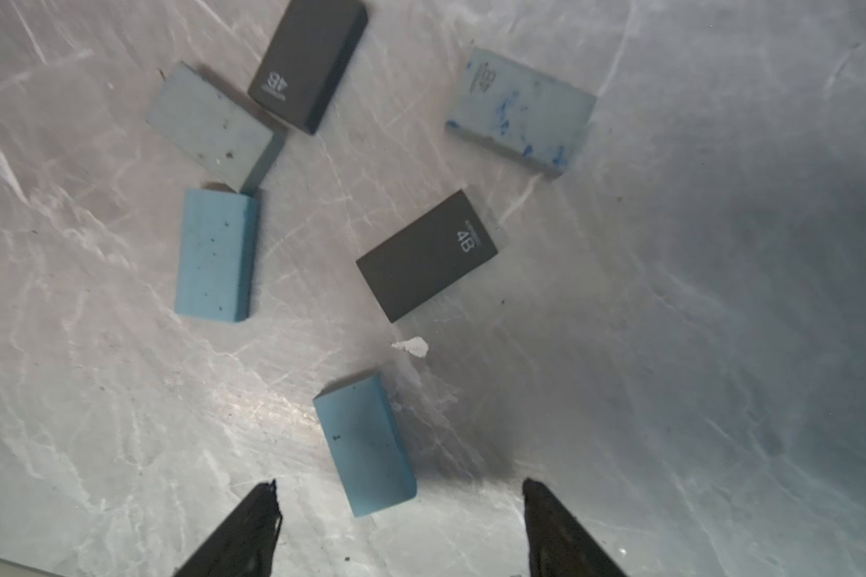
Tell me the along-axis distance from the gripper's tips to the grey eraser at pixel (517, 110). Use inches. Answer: 2.8 in.
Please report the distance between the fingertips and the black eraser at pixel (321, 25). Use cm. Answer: 14.6 cm.
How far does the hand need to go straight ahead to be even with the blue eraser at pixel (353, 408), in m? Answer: 0.036 m.
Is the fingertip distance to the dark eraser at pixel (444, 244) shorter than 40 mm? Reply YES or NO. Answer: NO.
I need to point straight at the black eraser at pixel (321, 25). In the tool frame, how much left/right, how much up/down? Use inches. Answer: Left: 1.1 in; up: 4.5 in.
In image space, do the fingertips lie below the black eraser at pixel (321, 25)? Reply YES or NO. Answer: YES.
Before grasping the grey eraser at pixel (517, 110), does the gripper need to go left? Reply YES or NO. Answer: NO.
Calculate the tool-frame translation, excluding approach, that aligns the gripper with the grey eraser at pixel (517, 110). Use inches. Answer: Right: 1.5 in; up: 3.5 in.
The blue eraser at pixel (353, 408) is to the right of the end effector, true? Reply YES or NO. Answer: NO.
